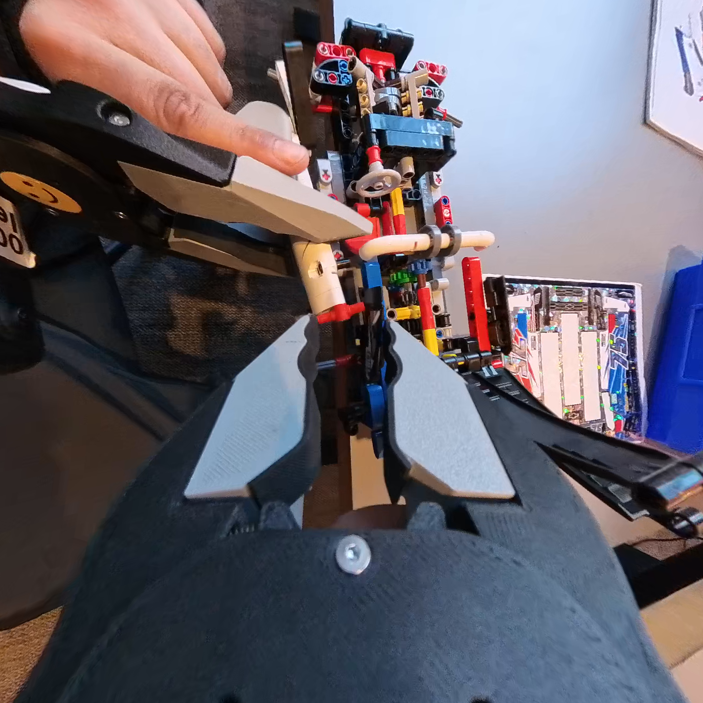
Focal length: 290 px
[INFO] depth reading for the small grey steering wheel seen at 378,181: 15 centimetres
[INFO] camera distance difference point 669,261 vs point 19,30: 22 centimetres
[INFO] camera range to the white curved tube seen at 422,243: 14 centimetres
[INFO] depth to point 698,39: 33 centimetres
